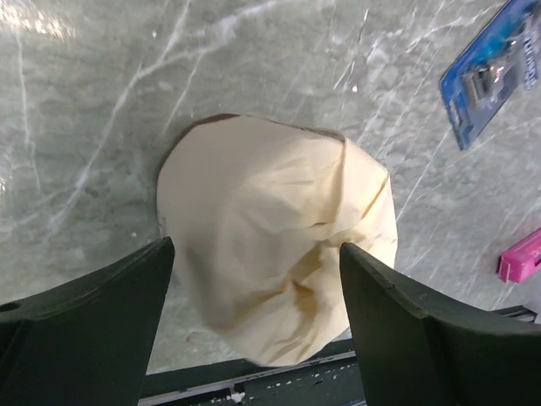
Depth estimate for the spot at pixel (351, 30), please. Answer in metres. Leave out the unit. 0.270
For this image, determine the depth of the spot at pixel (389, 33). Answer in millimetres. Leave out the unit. 290
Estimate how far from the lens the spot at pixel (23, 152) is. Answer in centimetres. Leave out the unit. 18.4
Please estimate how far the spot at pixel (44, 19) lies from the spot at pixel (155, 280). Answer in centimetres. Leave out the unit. 14.9
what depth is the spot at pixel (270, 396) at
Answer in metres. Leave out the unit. 0.346
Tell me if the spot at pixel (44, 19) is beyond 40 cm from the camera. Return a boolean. False
